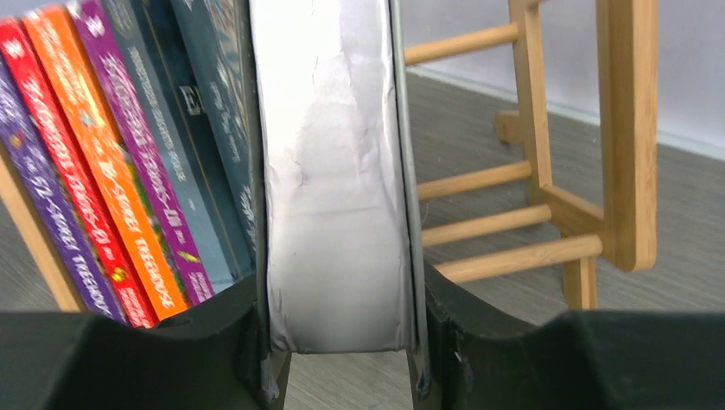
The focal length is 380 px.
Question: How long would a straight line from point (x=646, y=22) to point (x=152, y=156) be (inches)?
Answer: 10.1 inches

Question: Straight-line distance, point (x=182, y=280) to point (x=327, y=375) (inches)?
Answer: 6.3 inches

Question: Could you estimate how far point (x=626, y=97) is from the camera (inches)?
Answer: 7.7 inches

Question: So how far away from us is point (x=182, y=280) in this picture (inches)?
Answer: 8.7 inches

